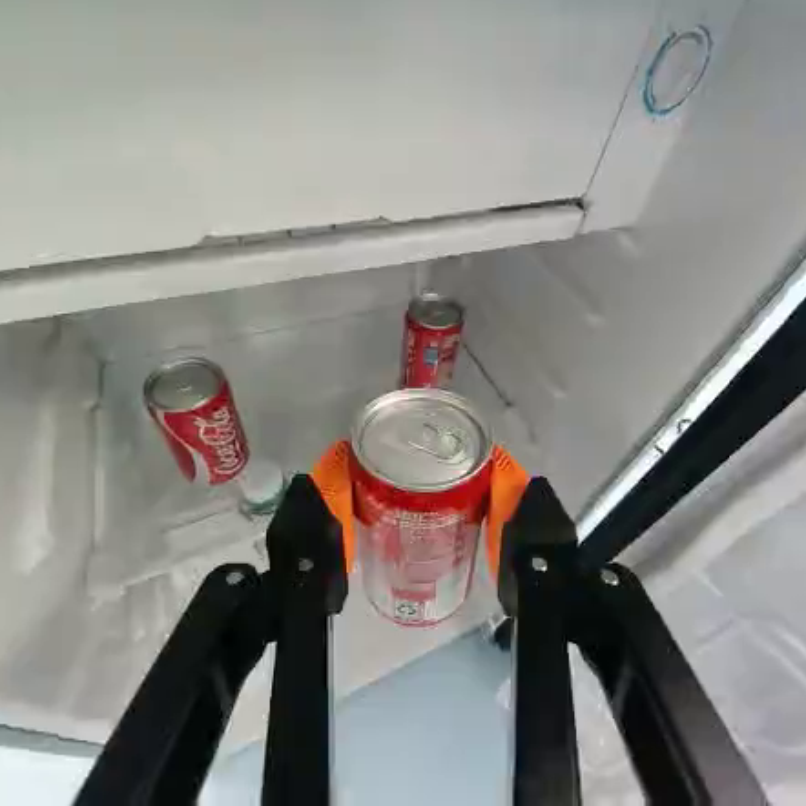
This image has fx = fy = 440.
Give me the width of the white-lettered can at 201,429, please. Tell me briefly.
Approximately 5.2 cm.
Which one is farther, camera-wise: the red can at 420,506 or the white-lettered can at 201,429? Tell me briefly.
I'd go with the white-lettered can.
